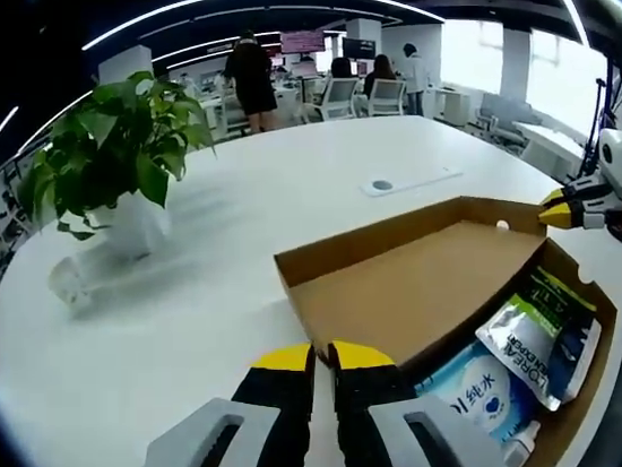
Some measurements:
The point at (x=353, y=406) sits 0.059 m from the camera.
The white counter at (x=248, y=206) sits 0.447 m from the camera.
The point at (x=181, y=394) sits 0.183 m from the camera.
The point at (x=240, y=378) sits 0.201 m from the camera.
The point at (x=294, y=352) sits 0.094 m from the camera.
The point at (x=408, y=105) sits 3.045 m from the camera.
